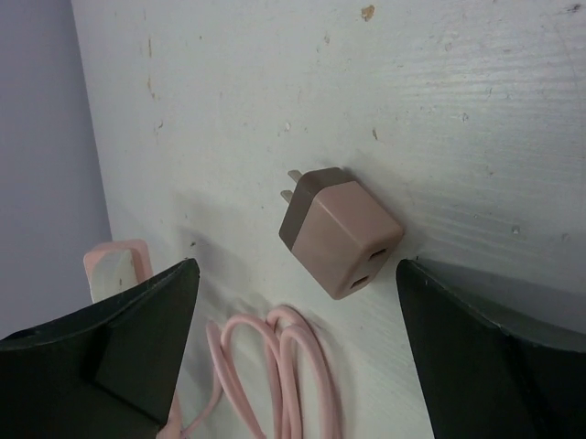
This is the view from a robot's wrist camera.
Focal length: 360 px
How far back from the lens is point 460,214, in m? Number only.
0.129
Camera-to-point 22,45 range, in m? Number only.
0.520
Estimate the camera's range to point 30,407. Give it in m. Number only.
0.061
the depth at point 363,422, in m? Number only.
0.198
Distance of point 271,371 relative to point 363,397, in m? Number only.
0.090
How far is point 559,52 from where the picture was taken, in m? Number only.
0.097
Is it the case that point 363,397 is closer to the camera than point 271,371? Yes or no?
Yes.
